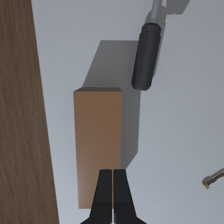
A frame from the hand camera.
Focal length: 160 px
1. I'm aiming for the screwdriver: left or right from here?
Right!
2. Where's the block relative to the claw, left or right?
For the block, it's left.
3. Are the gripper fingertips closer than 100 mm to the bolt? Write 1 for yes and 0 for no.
0
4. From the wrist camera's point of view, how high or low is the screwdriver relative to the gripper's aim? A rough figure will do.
Nudge it 91 mm up.
